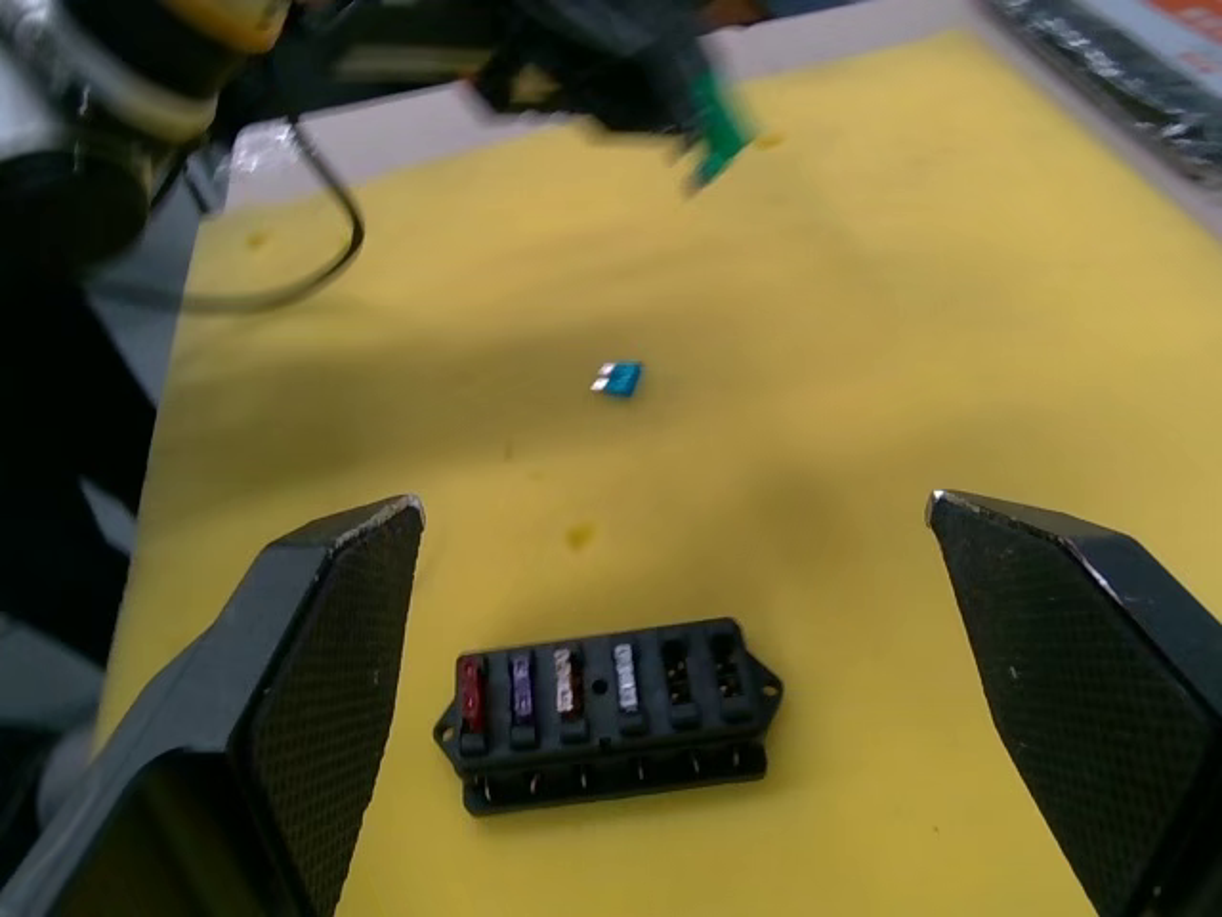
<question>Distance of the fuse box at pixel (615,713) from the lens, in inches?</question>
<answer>8.4</answer>
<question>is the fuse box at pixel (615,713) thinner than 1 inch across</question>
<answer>No</answer>
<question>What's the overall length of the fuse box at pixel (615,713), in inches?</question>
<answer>4.3</answer>
